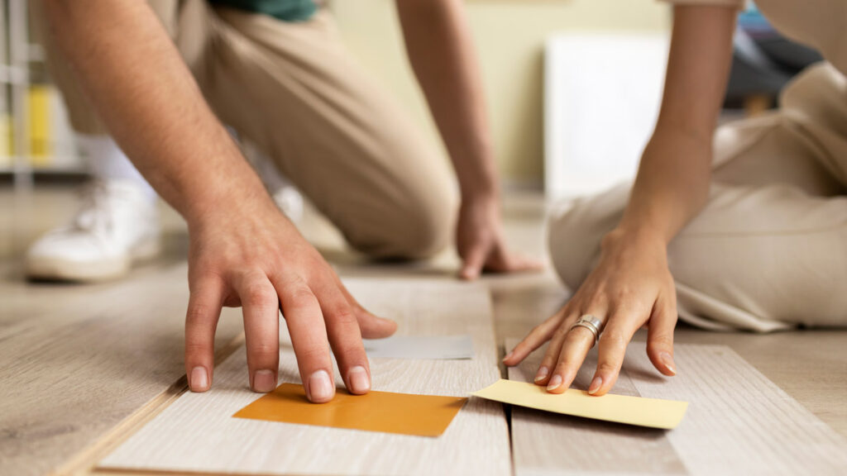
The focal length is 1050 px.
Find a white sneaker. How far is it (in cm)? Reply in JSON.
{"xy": [99, 235], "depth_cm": 123.8}
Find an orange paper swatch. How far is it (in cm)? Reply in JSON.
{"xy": [358, 411], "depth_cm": 77.8}
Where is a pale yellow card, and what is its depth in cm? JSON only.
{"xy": [590, 405], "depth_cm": 77.4}
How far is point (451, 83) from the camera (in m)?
1.28
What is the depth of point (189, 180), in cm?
87.6
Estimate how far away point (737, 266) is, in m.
0.98
